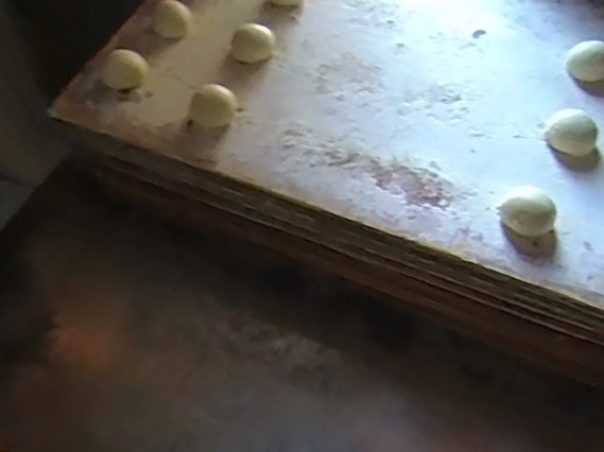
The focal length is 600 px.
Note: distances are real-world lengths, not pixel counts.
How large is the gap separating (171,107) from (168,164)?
0.203 ft

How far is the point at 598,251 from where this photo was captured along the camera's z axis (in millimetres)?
502

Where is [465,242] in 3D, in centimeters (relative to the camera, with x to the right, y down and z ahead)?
(13.6, 1.4, 50.3)

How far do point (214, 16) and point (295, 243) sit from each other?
0.28 meters

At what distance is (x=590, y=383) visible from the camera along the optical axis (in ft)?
1.77

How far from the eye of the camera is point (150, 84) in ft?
1.98

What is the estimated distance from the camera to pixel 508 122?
23.04 inches

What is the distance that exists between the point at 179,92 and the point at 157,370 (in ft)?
0.89

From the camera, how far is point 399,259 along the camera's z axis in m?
0.53

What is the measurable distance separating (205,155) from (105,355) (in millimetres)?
205

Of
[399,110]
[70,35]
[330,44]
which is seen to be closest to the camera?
[399,110]

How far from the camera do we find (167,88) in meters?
0.60

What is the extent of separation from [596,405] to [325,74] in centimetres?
40.1

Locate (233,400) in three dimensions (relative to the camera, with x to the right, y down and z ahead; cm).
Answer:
(-6.0, 15.1, 51.9)

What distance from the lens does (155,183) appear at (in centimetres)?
59.9

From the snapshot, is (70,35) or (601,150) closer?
(601,150)

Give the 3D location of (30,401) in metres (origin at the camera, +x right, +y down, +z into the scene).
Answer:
(-0.232, 0.150, 0.509)

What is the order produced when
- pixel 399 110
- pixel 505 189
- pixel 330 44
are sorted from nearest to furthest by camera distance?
pixel 505 189 → pixel 399 110 → pixel 330 44

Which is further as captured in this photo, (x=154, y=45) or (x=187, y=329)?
(x=154, y=45)

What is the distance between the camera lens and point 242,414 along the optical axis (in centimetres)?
51.4

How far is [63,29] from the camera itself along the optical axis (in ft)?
3.99

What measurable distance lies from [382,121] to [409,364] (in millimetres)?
230

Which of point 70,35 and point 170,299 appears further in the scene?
point 70,35
